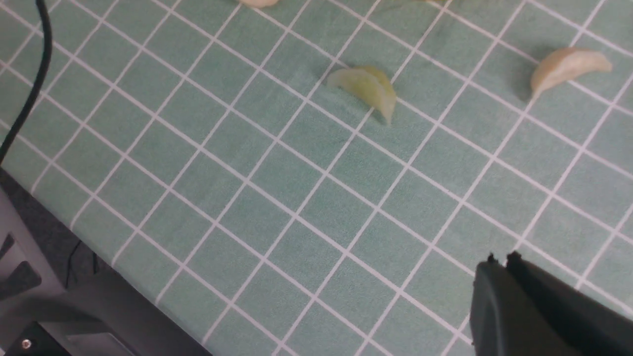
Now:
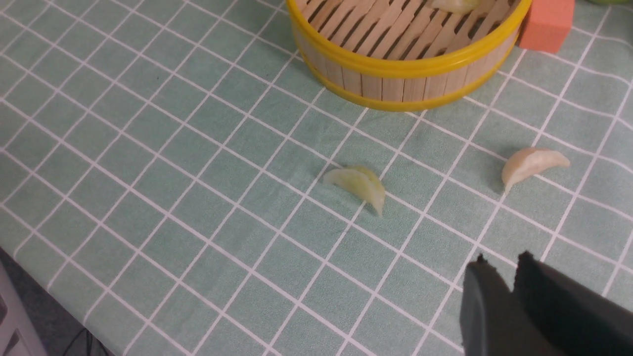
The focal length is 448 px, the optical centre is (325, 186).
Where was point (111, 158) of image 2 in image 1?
[91, 51]
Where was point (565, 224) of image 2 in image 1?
[595, 138]
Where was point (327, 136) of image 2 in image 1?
[333, 29]
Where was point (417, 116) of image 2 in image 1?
[440, 7]
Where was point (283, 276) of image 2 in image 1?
[279, 186]
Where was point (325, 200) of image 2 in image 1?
[328, 105]
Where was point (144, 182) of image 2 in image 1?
[128, 79]
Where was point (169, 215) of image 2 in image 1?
[156, 117]
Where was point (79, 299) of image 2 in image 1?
[64, 204]
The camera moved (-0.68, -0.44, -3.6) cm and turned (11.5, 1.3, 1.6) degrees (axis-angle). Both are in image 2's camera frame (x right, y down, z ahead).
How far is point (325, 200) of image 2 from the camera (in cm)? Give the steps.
Match in image 1: (328, 105)
Lens distortion: small
With the camera's turn undone = (328, 105) rotated by (-11.5, -1.3, -1.6) degrees = (317, 196)
Shift in x = 317 - 325 = -8 px, too small to triangulate
Depth ≈ 39.5 cm
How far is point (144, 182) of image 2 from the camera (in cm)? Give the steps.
Match in image 1: (128, 79)
Lens distortion: small
With the camera's turn undone = (128, 79) rotated by (-11.5, -1.3, -1.6) degrees = (119, 176)
Shift in x = 119 - 144 = -25 px
Pixels from centre = 119 - 325 = -206 px
Depth = (focal length × move right - pixels from centre × move ahead) / shift = (448 × (-0.68) - (-206) × (-3.6)) / (-25) = (-304.64 - 741.6) / (-25) = -1046.24 / (-25) = 41.8 cm
